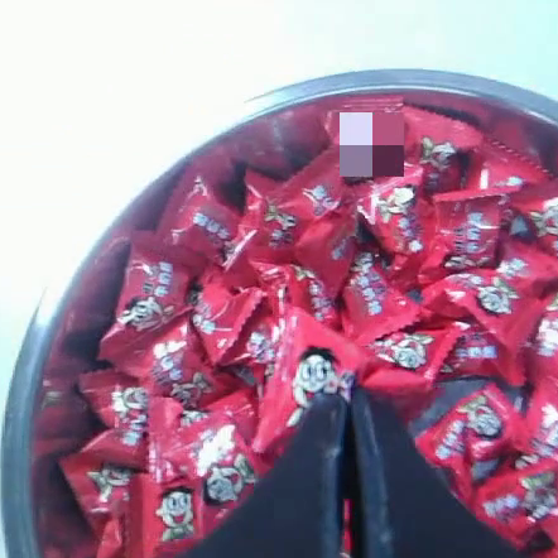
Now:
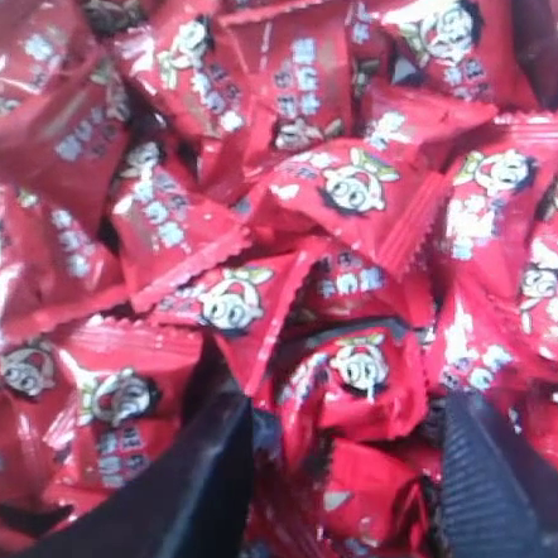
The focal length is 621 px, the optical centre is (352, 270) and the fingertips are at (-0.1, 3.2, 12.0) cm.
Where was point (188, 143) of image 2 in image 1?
[386, 254]
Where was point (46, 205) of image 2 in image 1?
[308, 281]
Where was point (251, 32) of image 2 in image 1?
[447, 205]
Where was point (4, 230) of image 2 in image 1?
[288, 292]
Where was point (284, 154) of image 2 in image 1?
[449, 271]
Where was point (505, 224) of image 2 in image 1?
out of view
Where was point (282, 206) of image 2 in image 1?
[451, 301]
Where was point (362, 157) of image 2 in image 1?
[499, 282]
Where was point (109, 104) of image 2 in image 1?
[353, 229]
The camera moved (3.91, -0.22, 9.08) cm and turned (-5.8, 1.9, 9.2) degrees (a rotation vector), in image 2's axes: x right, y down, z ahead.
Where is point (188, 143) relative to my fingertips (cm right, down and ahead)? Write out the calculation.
In image 1: (386, 254)
Lens distortion: small
Without the rotation = (386, 254) rotated by (5.8, -1.9, -9.2) degrees = (358, 187)
Shift in x = 358 - 188 = 170 px
Pixels from centre = 358 - 352 = 6 px
Depth = (focal length · move right - pixels from centre · move ahead) / shift = (621 · 3.91 - 6 · 9.08) / 170 = (2428.11 - 54.48) / 170 = 2373.63 / 170 = 14.0 cm
Right of the camera = (x - centre x) · depth / focal length = (188 - 352) · 14.0 / 621 = -3.7 cm
Down from the camera = (y - centre y) · depth / focal length = (143 - 270) · 14.0 / 621 = -2.9 cm
From the fingertips = (right, down, depth) - fingertips = (-3.7, -2.9, 14.0) - (-0.1, 3.2, 12.0) = (-3.6, -6.1, 2.0) cm
Would closing now pinch that exact spot? no
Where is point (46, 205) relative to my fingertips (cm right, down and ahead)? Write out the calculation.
In image 1: (308, 281)
Lens distortion: small
Without the rotation = (308, 281) rotated by (5.8, -1.9, -9.2) degrees = (284, 227)
Shift in x = 284 - 46 = 238 px
Pixels from centre = 284 - 352 = -68 px
Depth = (focal length · move right - pixels from centre · move ahead) / shift = (621 · 3.91 - (-68) · 9.08) / 238 = (2428.11 - (-617.44)) / 238 = 3045.55 / 238 = 12.8 cm
Right of the camera = (x - centre x) · depth / focal length = (46 - 352) · 12.8 / 621 = -6.3 cm
Down from the camera = (y - centre y) · depth / focal length = (205 - 270) · 12.8 / 621 = -1.3 cm
From the fingertips = (right, down, depth) - fingertips = (-6.3, -1.3, 12.8) - (-0.1, 3.2, 12.0) = (-6.2, -4.5, 0.8) cm
Would closing now pinch that exact spot? no
